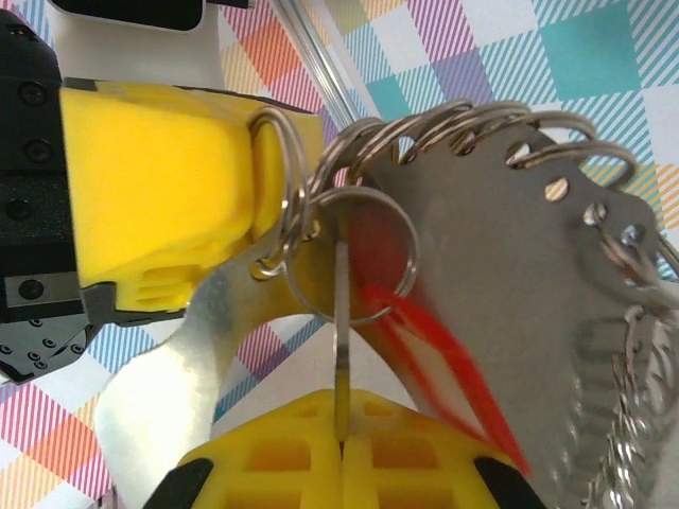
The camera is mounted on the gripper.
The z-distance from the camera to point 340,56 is 75.5 centimetres.
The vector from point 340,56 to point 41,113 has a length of 72.8 centimetres.
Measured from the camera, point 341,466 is 6.2 centimetres away.
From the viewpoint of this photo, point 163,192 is 6.2 centimetres away.
